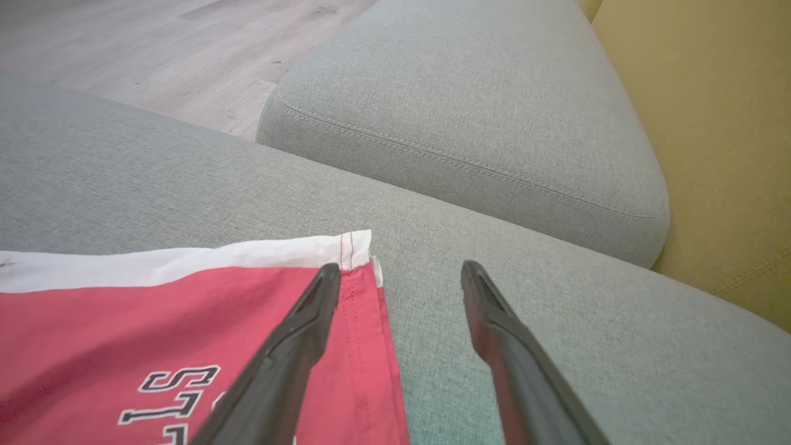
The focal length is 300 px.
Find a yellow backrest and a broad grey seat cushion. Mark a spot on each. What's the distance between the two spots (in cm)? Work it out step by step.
Yellow backrest: pixel (699, 51), depth ≈ 44.1 cm
Broad grey seat cushion: pixel (460, 101), depth ≈ 37.7 cm
Offset in the image plane ≈ 40.9 cm
Depth offset = 44.1 - 37.7 = 6.4 cm
Total distance = √(offset in the image plane² + depth offset²) = √(40.9² + 6.4²) = 41.4 cm
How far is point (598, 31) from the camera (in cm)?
88.7
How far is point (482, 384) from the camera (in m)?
0.15
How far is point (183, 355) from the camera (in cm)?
12.6
